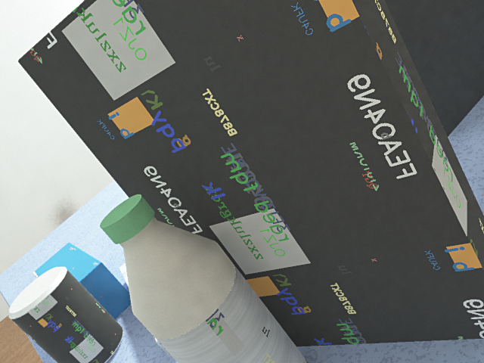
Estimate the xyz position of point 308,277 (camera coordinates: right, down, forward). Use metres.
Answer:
(0.045, 0.065, 0.303)

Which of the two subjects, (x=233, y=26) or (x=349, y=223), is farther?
(x=349, y=223)

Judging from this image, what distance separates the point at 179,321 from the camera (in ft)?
0.838

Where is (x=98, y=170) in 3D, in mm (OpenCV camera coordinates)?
(-1082, -83, 3364)

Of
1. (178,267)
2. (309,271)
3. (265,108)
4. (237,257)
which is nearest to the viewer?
(265,108)

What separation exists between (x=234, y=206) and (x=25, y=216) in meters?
3.303

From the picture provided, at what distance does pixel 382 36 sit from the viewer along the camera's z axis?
0.210 metres

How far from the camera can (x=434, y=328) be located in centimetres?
28.6

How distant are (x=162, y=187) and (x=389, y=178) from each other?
0.491 ft

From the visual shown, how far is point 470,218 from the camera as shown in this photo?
9.91 inches

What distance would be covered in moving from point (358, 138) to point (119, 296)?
44.7cm

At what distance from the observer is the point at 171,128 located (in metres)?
0.270

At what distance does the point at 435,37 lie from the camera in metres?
0.469

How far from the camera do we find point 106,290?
56.8 cm

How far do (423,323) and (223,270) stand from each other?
0.134 metres

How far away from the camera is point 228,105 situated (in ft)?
0.800

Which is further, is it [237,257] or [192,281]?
[237,257]
